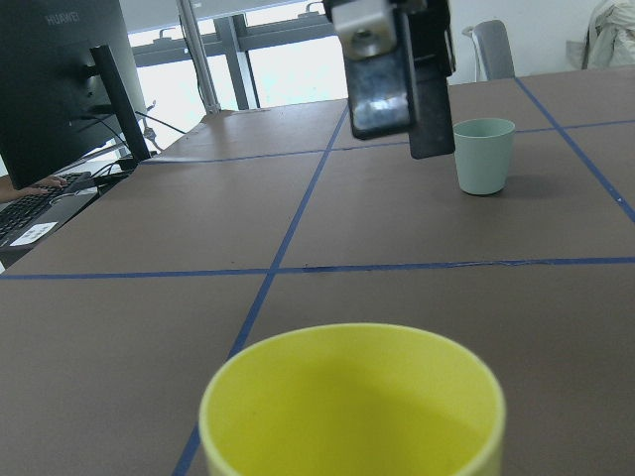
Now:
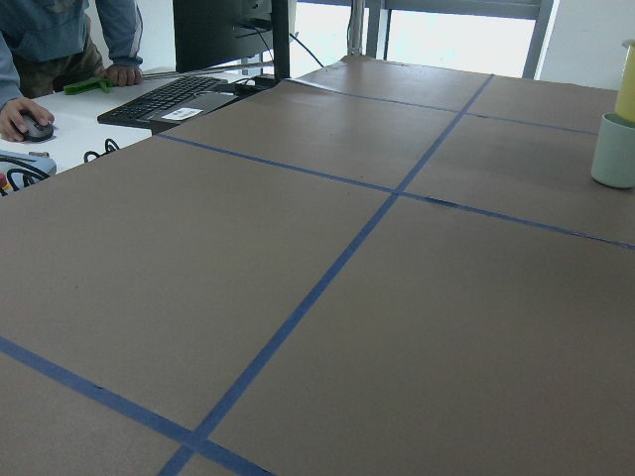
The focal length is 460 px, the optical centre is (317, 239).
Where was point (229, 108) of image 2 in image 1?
[83, 215]
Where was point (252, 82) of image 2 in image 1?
[117, 167]
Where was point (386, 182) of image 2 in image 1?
[260, 261]
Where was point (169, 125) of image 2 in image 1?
[18, 254]
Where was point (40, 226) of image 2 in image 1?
out of view
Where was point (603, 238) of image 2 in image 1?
[486, 261]
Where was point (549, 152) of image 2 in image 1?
[417, 172]
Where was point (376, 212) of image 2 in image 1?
[253, 305]
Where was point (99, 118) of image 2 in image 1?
out of view
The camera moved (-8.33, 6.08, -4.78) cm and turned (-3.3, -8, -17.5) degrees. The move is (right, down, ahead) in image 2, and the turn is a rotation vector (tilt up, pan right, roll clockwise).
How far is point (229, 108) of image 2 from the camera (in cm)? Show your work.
Match in image 1: (83, 215)
Lens distortion: small
Without the rotation = (83, 215) rotated by (3.3, 8, 17.5) degrees = (177, 134)
Parallax in x = 177 - 229 = -52 px
Pixels from centre = 177 - 317 = -140 px
Depth = (focal length * move right - pixels from centre * move ahead) / parallax = (460 * (-8.33) - (-140) * (-4.78)) / (-52) = (-3831.8 - 669.2) / (-52) = -4501 / (-52) = 86.6 cm
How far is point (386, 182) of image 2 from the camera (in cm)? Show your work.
Match in image 1: (260, 261)
Lens distortion: small
Without the rotation = (260, 261) rotated by (3.3, 8, 17.5) degrees = (324, 226)
Parallax in x = 324 - 386 = -62 px
Pixels from centre = 324 - 317 = 7 px
Depth = (focal length * move right - pixels from centre * move ahead) / parallax = (460 * (-8.33) - 7 * (-4.78)) / (-62) = (-3831.8 - (-33.46)) / (-62) = -3798.34 / (-62) = 61.3 cm
